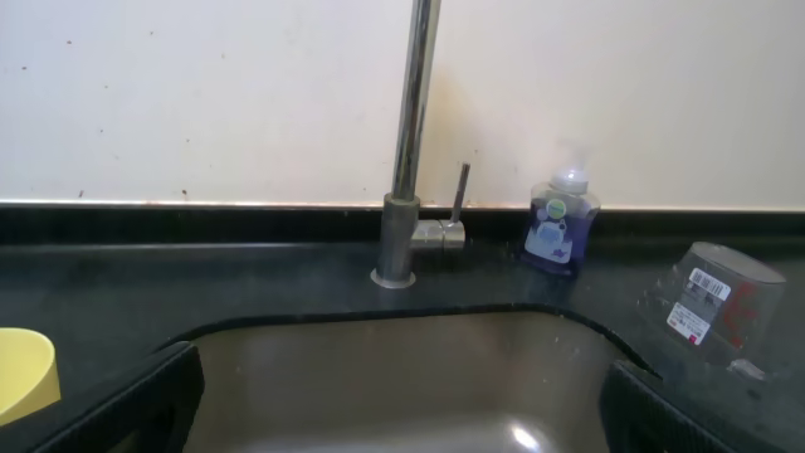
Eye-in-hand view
Question: To land on the tap at (409, 150), should the soap bottle at (560, 227) move up or down on screen?
(A) up (B) down
Answer: (A)

Question: Which horizontal direction does the tap at (409, 150) take toward the soap bottle at (560, 227) in this image, right or left?
(A) right (B) left
Answer: (A)

